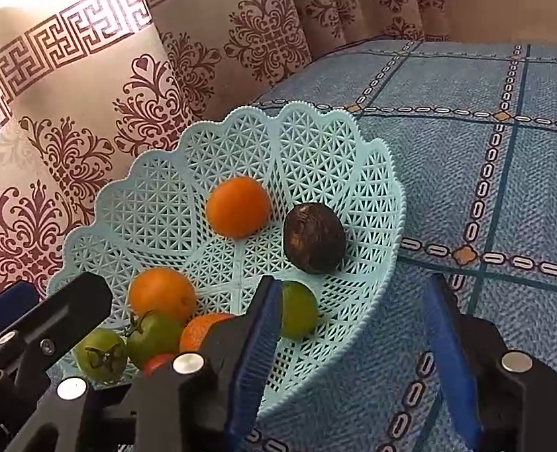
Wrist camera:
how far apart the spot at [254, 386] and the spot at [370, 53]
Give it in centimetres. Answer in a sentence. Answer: The distance from the spot at [254, 386] to the spot at [370, 53] is 40.8 cm.
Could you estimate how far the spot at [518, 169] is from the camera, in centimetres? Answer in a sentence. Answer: The depth of the spot at [518, 169] is 22.1 cm.
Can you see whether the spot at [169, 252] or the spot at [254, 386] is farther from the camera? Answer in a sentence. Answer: Between the spot at [169, 252] and the spot at [254, 386], the greater distance from the camera belongs to the spot at [169, 252].
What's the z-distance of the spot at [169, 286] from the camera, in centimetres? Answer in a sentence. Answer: The spot at [169, 286] appears at a camera distance of 22.4 cm.
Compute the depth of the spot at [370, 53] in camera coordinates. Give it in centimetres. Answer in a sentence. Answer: From the look of it, the spot at [370, 53] is 41.3 cm from the camera.
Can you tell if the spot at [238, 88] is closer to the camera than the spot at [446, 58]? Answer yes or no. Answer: No.
